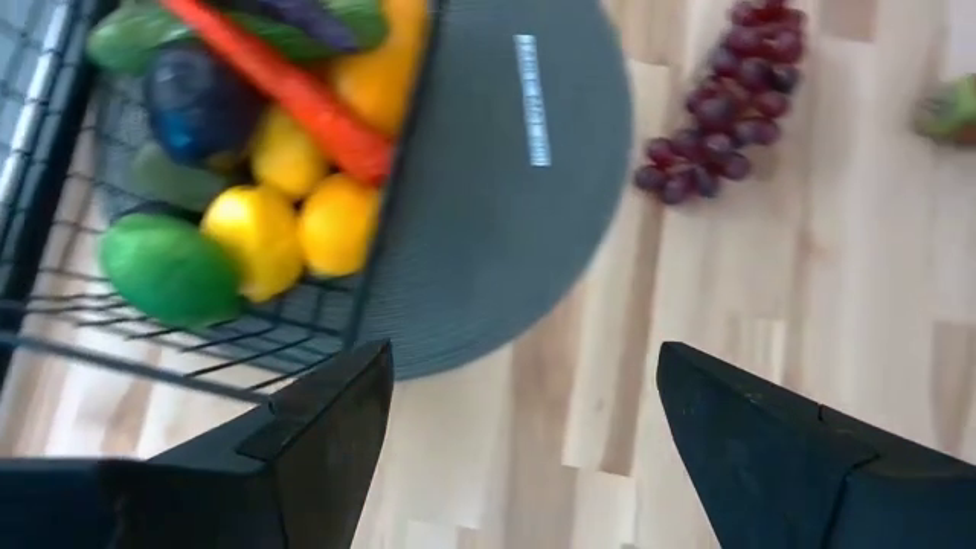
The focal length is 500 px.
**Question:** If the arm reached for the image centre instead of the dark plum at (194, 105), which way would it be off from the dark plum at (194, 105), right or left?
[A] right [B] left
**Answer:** [A]

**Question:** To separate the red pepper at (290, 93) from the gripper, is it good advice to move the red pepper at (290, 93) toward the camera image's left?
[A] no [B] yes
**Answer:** [B]

